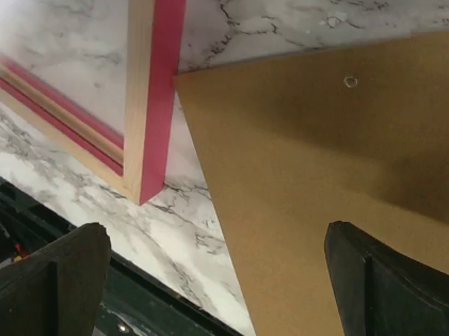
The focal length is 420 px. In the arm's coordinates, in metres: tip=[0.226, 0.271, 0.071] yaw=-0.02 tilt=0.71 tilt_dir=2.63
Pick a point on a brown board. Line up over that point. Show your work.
Brown board: pixel (443, 154)
Going straight down, the gripper lands at: (291, 170)
Offset right in the image ≈ 0.057 m
Offset up in the image ≈ 0.026 m
Image right, in the arm's axes = (cos(yaw), sin(yaw)) = (cos(-0.02), sin(-0.02)) = (1.000, -0.020)
Image up, in the arm's axes = (-sin(yaw), cos(yaw)) = (0.020, 1.000)
Move = offset right · image right + offset up · image up = 0.057 · (1.000, -0.020) + 0.026 · (0.020, 1.000) = (0.058, 0.025) m
Target = tip + move = (0.226, 0.271) + (0.058, 0.025) = (0.284, 0.296) m
Length of the move = √(0.058² + 0.025²) = 0.063 m
Lined up to begin with (within 0.02 m)? 0.063 ≥ 0.02, so no
